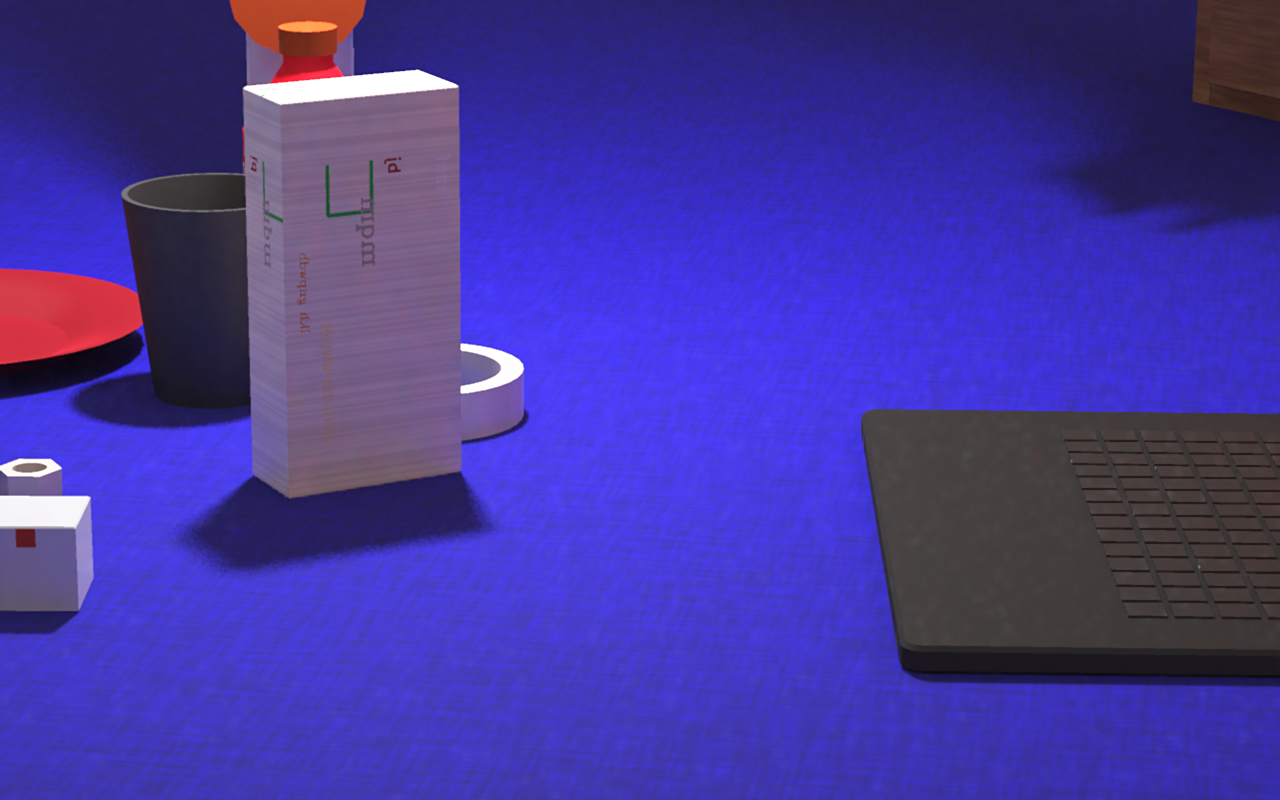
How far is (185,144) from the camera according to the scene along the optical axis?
7.613 ft

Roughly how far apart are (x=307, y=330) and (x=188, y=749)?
320mm

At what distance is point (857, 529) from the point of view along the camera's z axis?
1534 millimetres

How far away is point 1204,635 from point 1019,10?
5.107ft

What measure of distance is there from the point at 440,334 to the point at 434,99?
11.1cm

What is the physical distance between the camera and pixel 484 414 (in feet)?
5.461

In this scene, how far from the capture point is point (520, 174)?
223.8 cm

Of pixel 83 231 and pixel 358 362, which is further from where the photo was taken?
pixel 83 231

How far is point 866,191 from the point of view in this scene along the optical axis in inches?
86.52

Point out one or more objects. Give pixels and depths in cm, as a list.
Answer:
- nut (31, 478): 155.6 cm

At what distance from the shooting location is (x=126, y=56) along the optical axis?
263.1 cm

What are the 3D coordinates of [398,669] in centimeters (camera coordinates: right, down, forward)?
(-9.6, 10.7, 136.0)

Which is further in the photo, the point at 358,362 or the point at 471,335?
the point at 471,335

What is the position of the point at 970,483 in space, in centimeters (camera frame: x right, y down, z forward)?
(15.1, 3.8, 156.2)

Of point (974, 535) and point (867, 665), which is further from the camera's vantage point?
point (974, 535)

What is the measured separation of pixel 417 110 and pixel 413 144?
16mm

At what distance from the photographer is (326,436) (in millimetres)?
1571

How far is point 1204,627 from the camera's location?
4.524 ft
